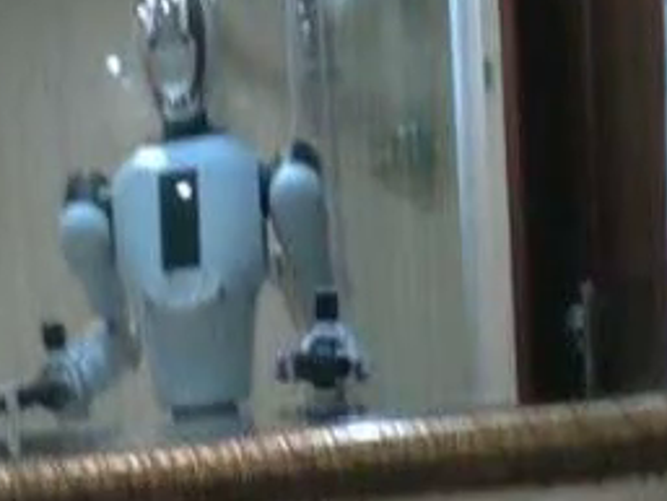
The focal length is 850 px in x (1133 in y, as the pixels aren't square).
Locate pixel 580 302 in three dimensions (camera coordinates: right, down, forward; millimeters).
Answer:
(508, 86, 1816)

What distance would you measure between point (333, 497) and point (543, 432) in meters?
0.176

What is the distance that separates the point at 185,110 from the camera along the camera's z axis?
157.3 centimetres

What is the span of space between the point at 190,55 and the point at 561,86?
808 mm

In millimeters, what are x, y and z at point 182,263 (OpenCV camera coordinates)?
(-272, 19, 1520)

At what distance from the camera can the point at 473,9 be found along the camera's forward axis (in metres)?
2.437

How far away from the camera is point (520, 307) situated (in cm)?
182.3

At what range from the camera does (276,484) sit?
700mm

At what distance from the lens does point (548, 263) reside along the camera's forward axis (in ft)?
6.081

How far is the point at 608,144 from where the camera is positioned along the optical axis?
1662mm

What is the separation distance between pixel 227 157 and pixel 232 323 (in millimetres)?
226

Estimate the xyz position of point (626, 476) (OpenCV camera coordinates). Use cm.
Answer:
(24.3, 14.2, 71.6)

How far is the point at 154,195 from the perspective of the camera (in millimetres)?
1539

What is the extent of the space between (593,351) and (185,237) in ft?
2.797

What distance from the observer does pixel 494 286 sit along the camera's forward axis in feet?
7.801

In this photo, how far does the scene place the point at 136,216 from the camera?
1554 millimetres
